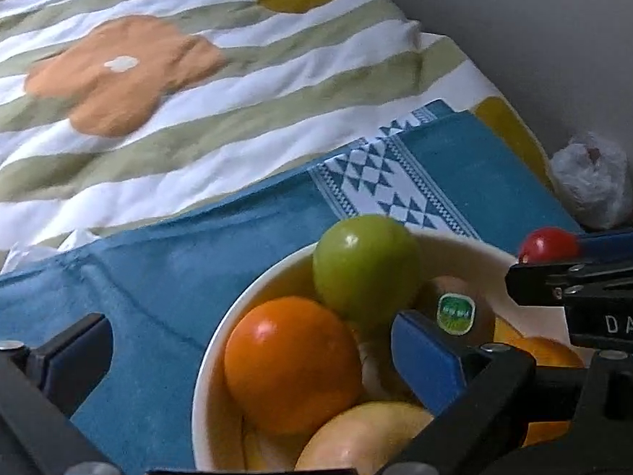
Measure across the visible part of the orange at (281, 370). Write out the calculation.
Actual span ≈ 5.7 cm
Edge pixels: (236, 401), (347, 327)
Span in the image = √((347 - 236)² + (401 - 327)²) = 133 px
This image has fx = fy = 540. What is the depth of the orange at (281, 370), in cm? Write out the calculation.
Distance = focal length × actual span / span in the image = 540 × 5.7 / 133 = 23.1 cm
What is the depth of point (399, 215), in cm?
33.1
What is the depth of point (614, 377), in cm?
8.1
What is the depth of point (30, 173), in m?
0.622
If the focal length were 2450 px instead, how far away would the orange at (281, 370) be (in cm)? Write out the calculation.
Distance = focal length × actual span / span in the image = 2450 × 5.7 / 133 = 105.0 cm
